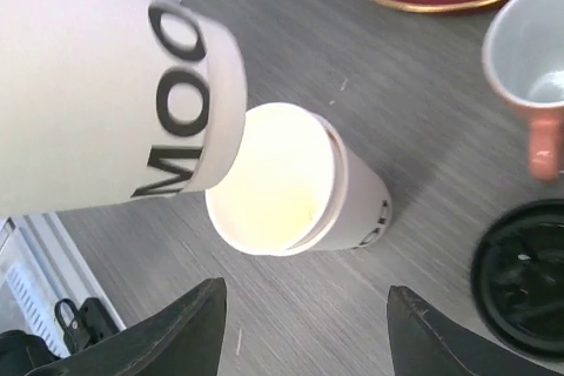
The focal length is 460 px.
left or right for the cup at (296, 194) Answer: left
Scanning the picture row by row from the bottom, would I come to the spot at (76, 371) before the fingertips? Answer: yes
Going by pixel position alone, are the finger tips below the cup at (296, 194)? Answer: yes
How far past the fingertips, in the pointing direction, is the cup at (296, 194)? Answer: around 6.7 inches
